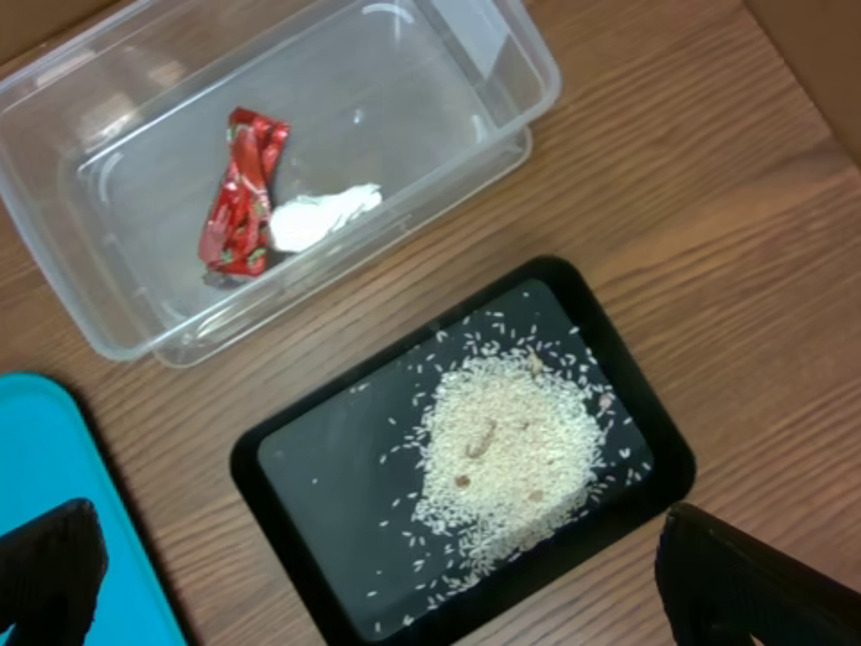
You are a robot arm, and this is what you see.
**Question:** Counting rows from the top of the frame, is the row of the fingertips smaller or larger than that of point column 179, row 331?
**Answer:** Larger

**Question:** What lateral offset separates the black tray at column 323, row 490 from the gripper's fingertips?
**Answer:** Left 40 millimeters

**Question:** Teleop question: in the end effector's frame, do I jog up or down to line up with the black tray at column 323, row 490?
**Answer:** Down

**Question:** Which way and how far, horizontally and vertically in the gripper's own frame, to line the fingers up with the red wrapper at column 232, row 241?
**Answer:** Left 101 millimeters / down 44 millimeters

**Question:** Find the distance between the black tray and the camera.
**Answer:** 421 millimeters

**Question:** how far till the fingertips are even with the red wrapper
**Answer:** 311 millimeters

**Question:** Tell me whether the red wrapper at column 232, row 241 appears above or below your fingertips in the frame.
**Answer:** Above

